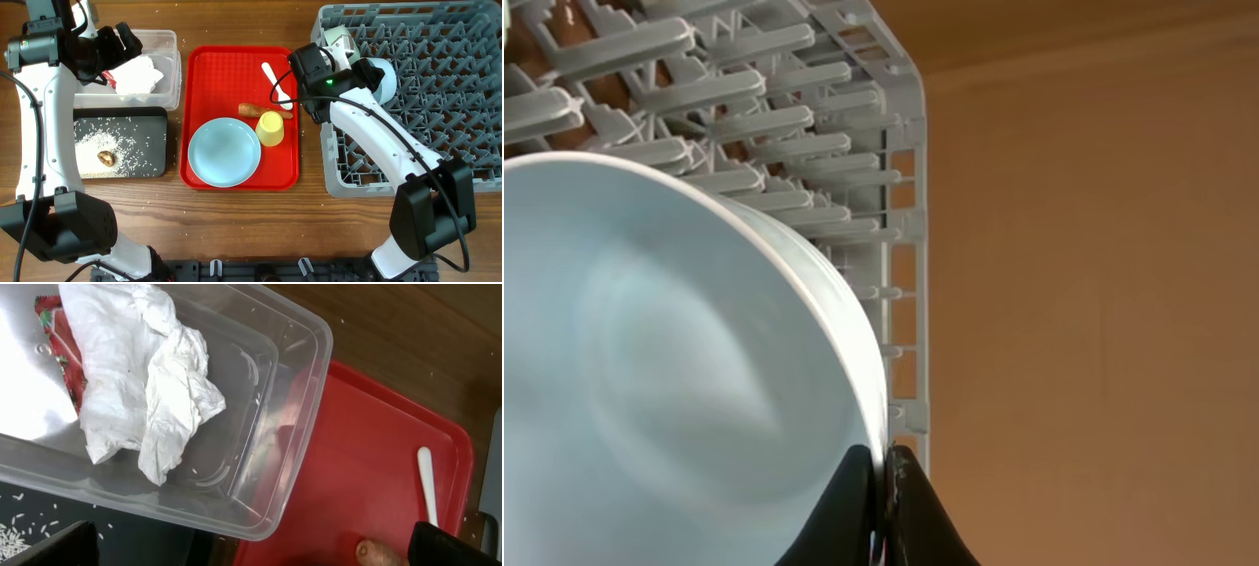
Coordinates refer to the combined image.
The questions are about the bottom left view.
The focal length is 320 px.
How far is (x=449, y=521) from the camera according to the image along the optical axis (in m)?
0.437

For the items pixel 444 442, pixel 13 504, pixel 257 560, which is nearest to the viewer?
pixel 13 504

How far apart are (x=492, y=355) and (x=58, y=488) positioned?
57.8 centimetres

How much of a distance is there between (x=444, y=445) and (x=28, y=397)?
49.0cm

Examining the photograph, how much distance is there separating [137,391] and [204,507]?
0.400ft

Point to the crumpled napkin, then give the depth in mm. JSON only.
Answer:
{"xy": [151, 383], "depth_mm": 287}

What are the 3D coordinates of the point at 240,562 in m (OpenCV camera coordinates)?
(-0.011, 0.144, 0.337)

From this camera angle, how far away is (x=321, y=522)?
14.62 inches

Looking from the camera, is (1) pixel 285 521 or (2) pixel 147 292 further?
(1) pixel 285 521

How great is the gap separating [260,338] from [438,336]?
27.2cm

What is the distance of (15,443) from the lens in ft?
0.891

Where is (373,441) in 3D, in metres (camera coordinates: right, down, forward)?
(0.153, 0.020, 0.398)

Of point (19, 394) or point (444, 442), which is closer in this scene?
point (19, 394)

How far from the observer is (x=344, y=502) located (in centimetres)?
38.3

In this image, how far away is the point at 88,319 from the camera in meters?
0.273

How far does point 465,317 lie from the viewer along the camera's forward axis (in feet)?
1.514

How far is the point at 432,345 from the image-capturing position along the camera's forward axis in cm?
43.8

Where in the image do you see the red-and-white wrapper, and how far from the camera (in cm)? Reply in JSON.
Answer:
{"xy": [61, 339], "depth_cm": 27.0}

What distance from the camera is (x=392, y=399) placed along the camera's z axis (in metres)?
0.406
